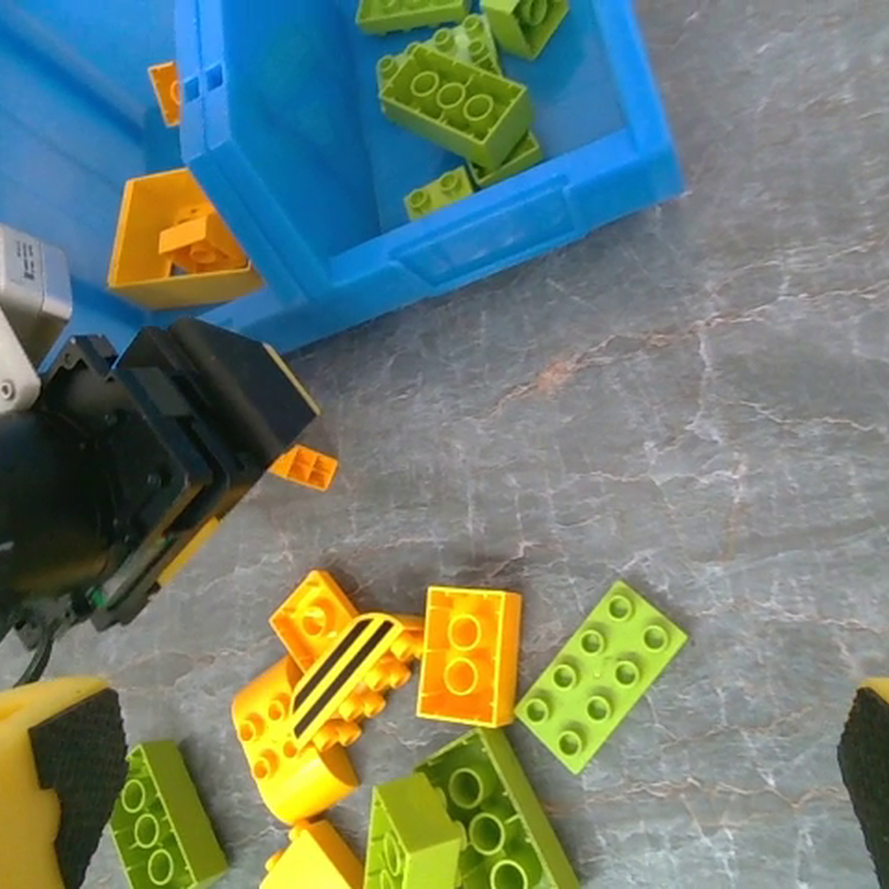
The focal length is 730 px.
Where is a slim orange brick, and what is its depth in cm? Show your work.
Location: (475, 625)
Edges: (464, 723), (477, 590)
Apparent span = √((477 − 464)² + (723 − 590)²) = 134 px
Physical span ≈ 4.8 cm
Distance from the camera = focal length × physical span / apparent span = 730 × 4.8 / 134 = 26.1 cm
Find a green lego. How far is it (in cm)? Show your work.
Location: (626, 643)
Edges: (545, 742), (653, 608)
Apparent span = √((653 − 545)² + (742 − 608)²) = 172 px
Physical span ≈ 6.2 cm
Distance from the camera = focal length × physical span / apparent span = 730 × 6.2 / 172 = 26.3 cm
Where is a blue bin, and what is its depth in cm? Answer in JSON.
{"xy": [284, 137], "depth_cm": 29.1}
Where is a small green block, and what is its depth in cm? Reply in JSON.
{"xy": [417, 843], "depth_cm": 22.6}
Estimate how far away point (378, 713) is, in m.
0.30
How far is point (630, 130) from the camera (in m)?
0.25
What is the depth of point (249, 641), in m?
0.33
